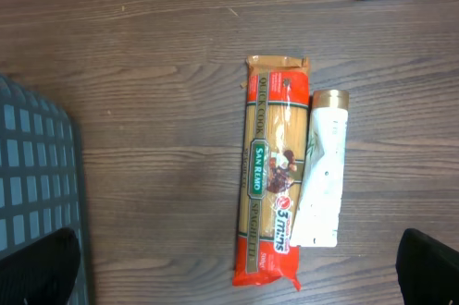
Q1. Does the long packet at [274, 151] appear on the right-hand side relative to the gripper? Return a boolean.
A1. true

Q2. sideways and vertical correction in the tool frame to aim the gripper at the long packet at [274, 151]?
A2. right by 5.5 centimeters, then down by 11.8 centimeters

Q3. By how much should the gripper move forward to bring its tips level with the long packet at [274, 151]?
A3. 28.4 centimeters

